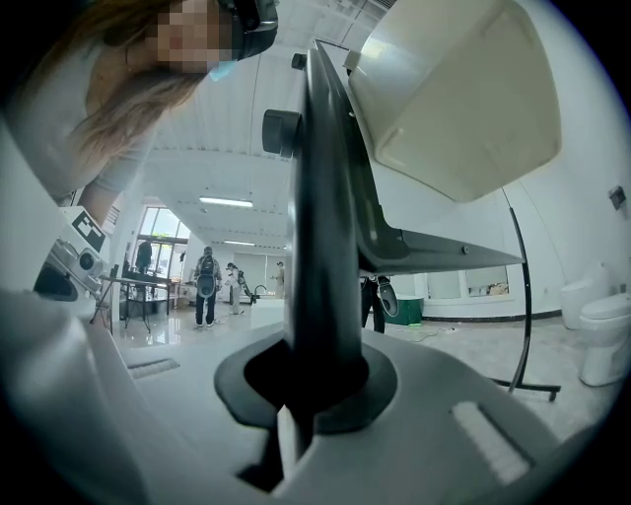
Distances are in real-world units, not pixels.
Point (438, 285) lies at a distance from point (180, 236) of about 32 feet.
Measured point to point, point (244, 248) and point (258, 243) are 3 feet apart.
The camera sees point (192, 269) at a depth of 18 feet.
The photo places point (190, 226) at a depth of 14 feet.
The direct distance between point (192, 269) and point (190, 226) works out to 8 feet.
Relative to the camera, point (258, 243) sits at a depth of 20 feet.
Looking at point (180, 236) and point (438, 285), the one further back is point (180, 236).
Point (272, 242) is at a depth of 20 feet.
